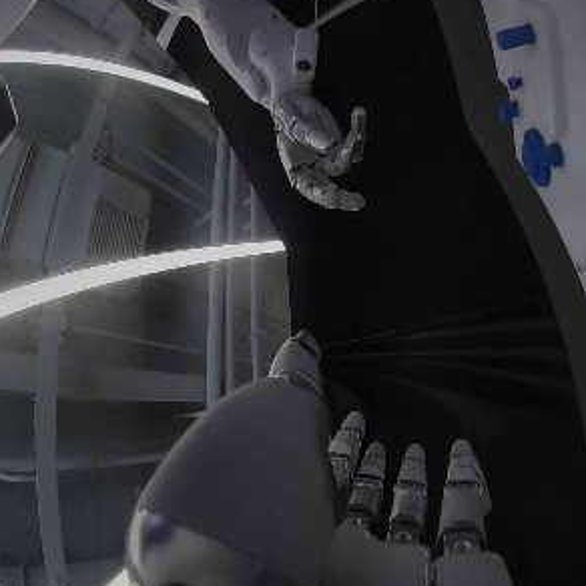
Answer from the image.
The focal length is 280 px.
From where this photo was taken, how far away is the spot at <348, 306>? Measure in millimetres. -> 1343
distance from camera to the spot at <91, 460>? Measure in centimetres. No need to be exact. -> 143
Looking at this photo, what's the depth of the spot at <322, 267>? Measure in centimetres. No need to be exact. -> 150
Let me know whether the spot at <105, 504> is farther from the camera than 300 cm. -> no
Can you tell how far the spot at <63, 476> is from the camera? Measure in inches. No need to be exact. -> 51
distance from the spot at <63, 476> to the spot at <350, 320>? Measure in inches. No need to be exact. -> 81
